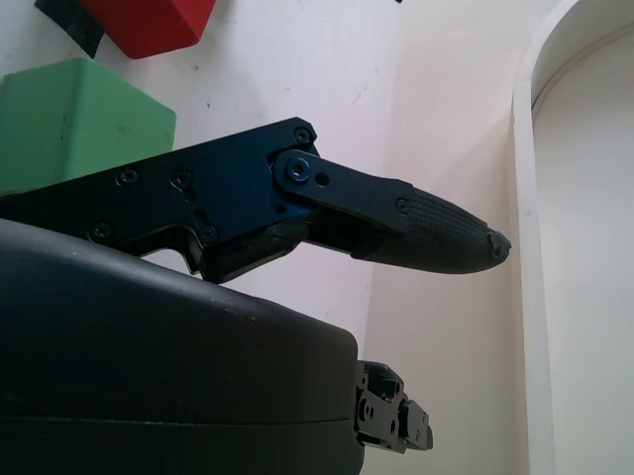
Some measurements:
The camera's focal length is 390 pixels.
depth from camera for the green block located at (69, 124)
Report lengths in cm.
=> approx. 13.2 centimeters
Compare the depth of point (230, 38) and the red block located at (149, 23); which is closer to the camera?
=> the red block located at (149, 23)
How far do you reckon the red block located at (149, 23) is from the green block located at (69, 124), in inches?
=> approx. 3.3 inches
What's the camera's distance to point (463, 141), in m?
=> approx. 0.955 meters
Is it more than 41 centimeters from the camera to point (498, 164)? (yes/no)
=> yes
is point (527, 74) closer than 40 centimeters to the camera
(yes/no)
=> no
